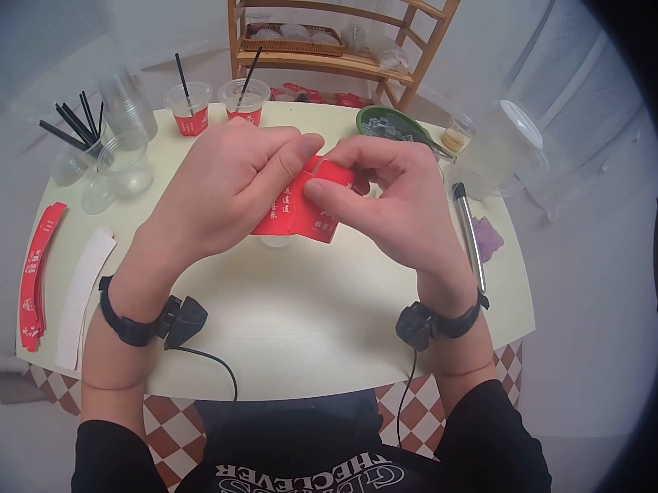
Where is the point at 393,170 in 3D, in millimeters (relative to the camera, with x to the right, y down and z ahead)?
(46, -52, 168)

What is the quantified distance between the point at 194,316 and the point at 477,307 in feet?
0.940

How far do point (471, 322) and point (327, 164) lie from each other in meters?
0.214

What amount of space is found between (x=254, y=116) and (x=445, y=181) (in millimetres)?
420

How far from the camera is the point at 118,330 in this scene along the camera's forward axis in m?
0.163

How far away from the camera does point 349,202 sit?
162 mm

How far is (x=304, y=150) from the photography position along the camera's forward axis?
152mm

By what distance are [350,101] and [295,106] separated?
65.1 cm

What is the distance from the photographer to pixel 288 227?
0.186 meters

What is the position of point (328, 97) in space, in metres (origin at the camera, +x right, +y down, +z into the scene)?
(0.025, -0.686, 1.023)

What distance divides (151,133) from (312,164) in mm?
466

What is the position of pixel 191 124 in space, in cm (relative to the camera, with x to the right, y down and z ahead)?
(-25.2, -24.0, 39.0)

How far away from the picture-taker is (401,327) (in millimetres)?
237

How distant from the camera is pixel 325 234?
0.662 feet

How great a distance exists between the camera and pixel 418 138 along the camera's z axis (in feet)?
1.662

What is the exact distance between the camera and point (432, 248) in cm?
17.2

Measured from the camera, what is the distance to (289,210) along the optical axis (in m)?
0.181
